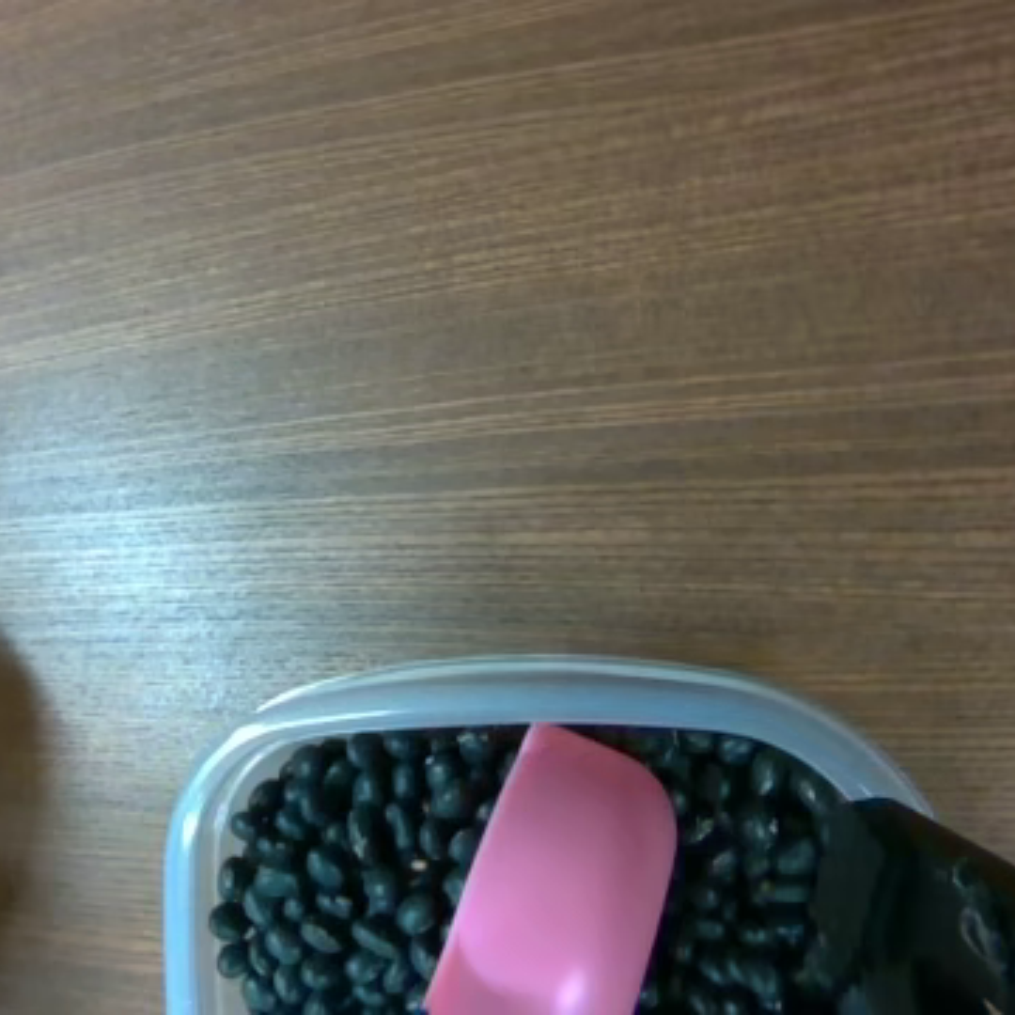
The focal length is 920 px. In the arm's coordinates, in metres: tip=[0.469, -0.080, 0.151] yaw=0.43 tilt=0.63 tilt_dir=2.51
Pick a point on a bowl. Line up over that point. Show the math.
Bowl: at (500, 689)
Where the gripper would land: (565, 730)
Gap right in the image ≈ -0.013 m
Gap up in the image ≈ 0.007 m
Image right, in the arm's axes = (cos(yaw), sin(yaw)) = (cos(0.43), sin(0.43)) = (0.909, 0.417)
Image up, in the arm's axes = (-sin(yaw), cos(yaw)) = (-0.417, 0.909)
Move = gap right · image right + gap up · image up = -0.013 · (0.909, 0.417) + 0.007 · (-0.417, 0.909) = (-0.015, 0.001) m
New position = tip + move = (0.469, -0.080) + (-0.015, 0.001) = (0.454, -0.079) m
Length of the move = √((-0.015)² + 0.001²) = 0.015 m
Already lined up (within 0.02 m)? 0.015 < 0.02, so yes
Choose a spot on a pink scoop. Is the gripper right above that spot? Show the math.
Pink scoop: at (556, 926)
Where the gripper would land: (565, 730)
Gap right in the image ≈ 0.000 m
Gap up in the image ≈ -0.034 m
Image right, in the arm's axes = (cos(yaw), sin(yaw)) = (cos(0.43), sin(0.43)) = (0.909, 0.417)
Image up, in the arm's axes = (-sin(yaw), cos(yaw)) = (-0.417, 0.909)
Move = gap right · image right + gap up · image up = 0.000 · (0.909, 0.417) + (-0.034) · (-0.417, 0.909) = (0.014, -0.031) m
New position = tip + move = (0.469, -0.080) + (0.014, -0.031) = (0.483, -0.111) m
Length of the move = √(0.014² + (-0.031)²) = 0.034 m
Lined up (within 0.02 m)? 0.034 ≥ 0.02, so no
